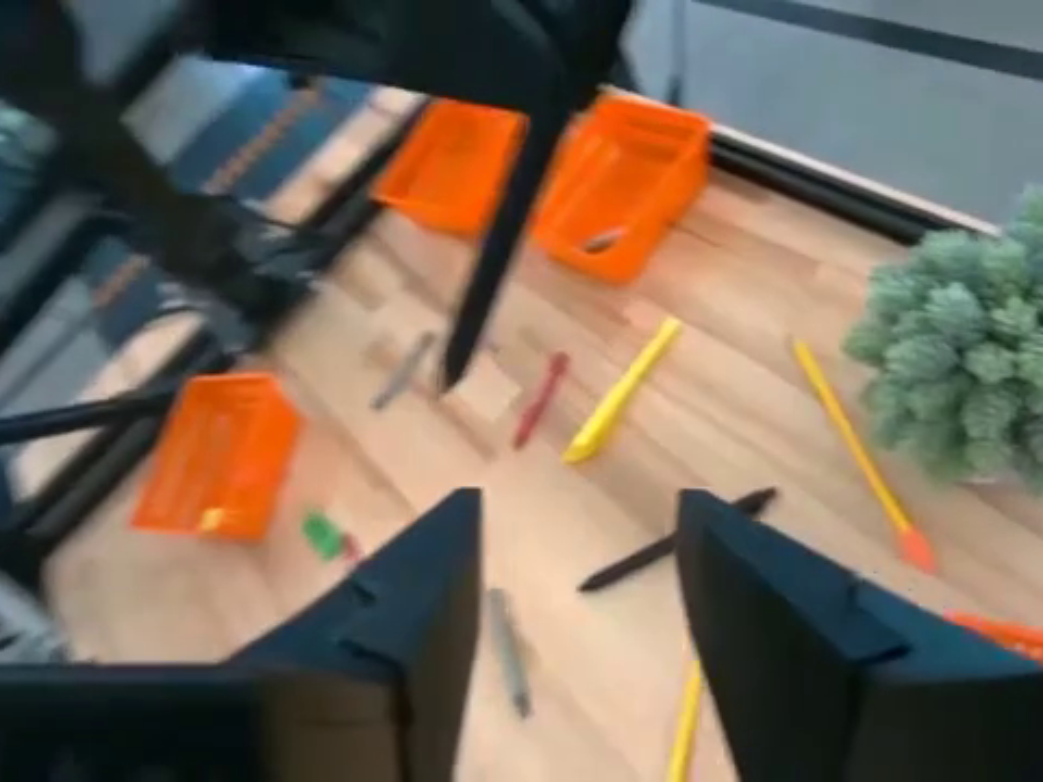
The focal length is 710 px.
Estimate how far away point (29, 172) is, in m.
1.009
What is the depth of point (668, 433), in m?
0.510
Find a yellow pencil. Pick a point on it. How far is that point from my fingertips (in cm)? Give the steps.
Where the fingertips would meet: at (588, 516), depth ≈ 10.9 cm
Yellow pencil: at (585, 444), depth ≈ 52.1 cm
Ahead = object depth − fingertip depth = 52.1 − 10.9 = 41.2 cm
Right of the fingertips ≈ 3.8 cm
Down from the fingertips ≈ 1.7 cm
Total distance = √(ahead² + right² + down²) = √(41.2² + 3.8² + 1.7²) = 41.4 cm
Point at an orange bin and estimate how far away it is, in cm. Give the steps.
Pixel: (233, 420)
Edges: (196, 534), (252, 374)
Size in pixels = √((252 − 196)² + (534 − 374)²) = 170 px
Real size ≈ 15.5 cm
Distance = focal length × real size / size in pixels = 710 × 15.5 / 170 = 64.7 cm
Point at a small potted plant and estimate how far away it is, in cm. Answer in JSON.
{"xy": [1015, 339], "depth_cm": 31.9}
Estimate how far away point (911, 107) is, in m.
1.530
